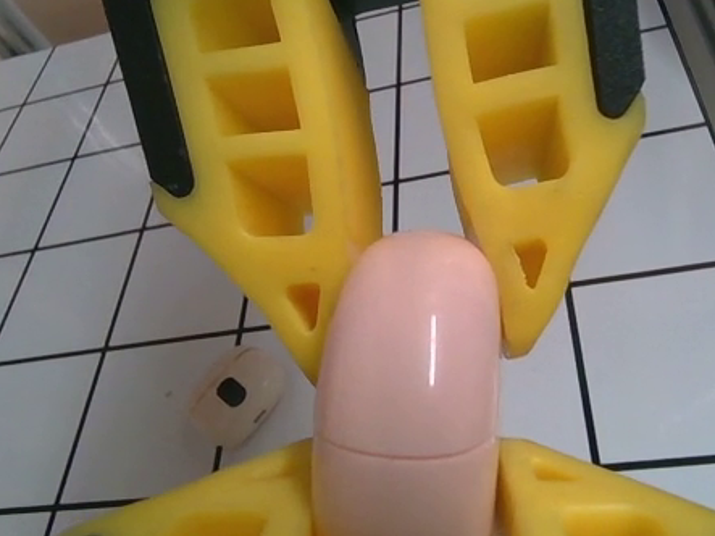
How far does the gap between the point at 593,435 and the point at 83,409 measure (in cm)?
30.6

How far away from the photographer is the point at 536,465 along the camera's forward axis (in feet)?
0.257

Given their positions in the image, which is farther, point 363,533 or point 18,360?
point 18,360

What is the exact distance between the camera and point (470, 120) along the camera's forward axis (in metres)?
0.080

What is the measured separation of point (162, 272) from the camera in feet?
1.510

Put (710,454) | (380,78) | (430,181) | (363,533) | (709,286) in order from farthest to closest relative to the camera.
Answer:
(380,78)
(430,181)
(709,286)
(710,454)
(363,533)

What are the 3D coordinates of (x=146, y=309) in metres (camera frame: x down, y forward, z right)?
(0.027, 0.445, -0.142)

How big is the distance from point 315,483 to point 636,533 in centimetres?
3.5

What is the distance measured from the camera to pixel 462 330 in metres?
0.071

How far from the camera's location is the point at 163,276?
45.6 cm

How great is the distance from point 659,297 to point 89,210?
1.412 ft

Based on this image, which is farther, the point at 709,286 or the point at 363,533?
the point at 709,286

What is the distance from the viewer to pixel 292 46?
0.079 metres

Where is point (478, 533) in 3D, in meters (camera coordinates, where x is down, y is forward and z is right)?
(0.029, 0.070, 0.013)

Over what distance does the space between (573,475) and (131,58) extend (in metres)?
0.076

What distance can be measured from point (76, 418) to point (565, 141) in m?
0.405

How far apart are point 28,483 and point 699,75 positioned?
489 millimetres

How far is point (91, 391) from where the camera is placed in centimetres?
42.1

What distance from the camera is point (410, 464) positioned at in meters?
0.066

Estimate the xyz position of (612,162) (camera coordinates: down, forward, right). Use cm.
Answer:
(-1.3, 7.8, 3.2)

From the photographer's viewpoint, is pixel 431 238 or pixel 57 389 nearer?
pixel 431 238

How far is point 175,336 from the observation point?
1.386 ft

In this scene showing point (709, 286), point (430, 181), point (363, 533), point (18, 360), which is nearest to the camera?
point (363, 533)
